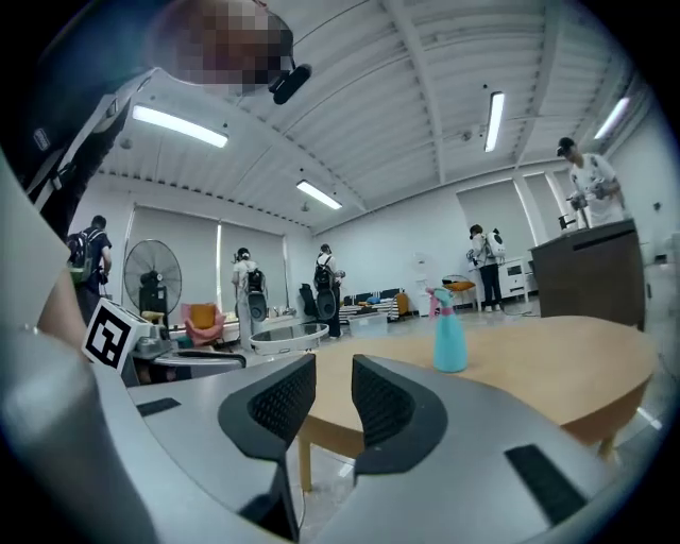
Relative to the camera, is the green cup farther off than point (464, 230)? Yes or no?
green cup not found

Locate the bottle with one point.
(449, 335)

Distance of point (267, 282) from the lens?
~11.6 feet

